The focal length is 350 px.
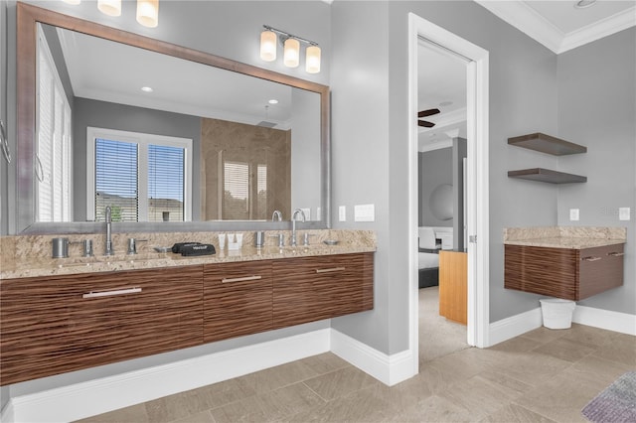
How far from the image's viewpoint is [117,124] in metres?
2.01

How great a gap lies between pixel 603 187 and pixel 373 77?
8.54ft

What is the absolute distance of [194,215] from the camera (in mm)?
2221

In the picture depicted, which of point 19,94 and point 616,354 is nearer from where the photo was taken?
point 19,94

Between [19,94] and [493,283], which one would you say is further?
[493,283]

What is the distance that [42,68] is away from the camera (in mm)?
1776

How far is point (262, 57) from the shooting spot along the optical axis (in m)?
2.38

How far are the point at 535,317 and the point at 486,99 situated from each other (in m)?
2.06

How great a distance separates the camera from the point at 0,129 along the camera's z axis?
1.44m

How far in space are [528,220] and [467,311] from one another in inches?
41.3

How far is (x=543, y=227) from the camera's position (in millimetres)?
3418

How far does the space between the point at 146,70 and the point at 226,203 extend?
3.02 feet

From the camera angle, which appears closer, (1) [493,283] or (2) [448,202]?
(1) [493,283]

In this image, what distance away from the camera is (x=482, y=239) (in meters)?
2.80

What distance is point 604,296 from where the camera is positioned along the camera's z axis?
3.25 meters

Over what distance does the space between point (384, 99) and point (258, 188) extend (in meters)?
1.04

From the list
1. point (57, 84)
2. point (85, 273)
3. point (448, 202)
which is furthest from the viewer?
point (448, 202)

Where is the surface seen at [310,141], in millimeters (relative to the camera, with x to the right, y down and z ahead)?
(-58, -543, 2701)

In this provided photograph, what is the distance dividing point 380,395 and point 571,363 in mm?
1483

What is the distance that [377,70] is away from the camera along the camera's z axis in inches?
91.7

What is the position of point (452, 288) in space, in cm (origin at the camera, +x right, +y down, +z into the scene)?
(134, 76, 346)

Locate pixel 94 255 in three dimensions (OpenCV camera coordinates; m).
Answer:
(-1.17, 0.23, 1.83)

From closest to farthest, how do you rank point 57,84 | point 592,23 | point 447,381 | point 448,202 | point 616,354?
point 57,84
point 447,381
point 616,354
point 592,23
point 448,202
